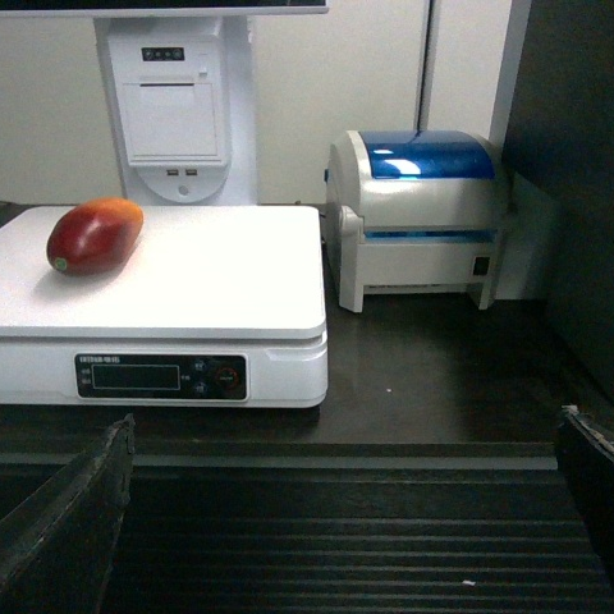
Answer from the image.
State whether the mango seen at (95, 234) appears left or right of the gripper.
left
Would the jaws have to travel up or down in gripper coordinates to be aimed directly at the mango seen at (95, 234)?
down
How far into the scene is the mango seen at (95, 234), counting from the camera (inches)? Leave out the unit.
16.7
